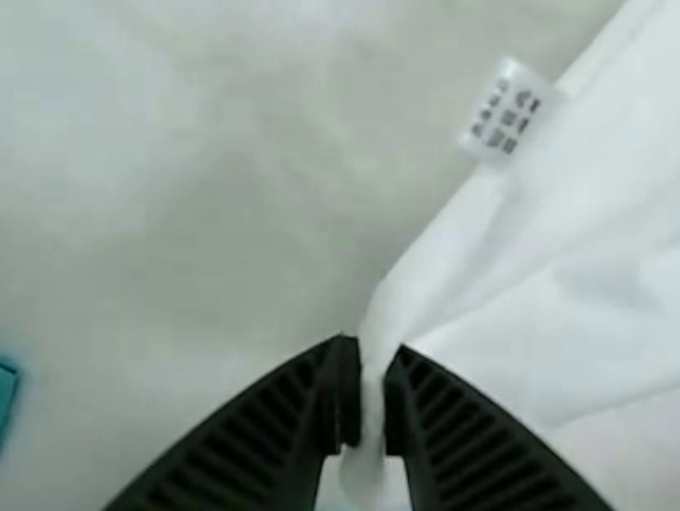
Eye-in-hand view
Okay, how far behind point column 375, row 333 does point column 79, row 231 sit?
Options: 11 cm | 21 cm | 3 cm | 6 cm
3 cm
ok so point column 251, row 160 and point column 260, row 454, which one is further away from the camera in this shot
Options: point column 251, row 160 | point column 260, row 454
point column 251, row 160
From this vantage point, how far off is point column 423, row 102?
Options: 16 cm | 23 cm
16 cm
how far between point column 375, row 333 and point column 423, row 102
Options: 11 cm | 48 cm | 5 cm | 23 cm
5 cm
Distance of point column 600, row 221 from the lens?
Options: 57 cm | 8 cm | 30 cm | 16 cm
16 cm
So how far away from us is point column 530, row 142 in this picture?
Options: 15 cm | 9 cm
15 cm
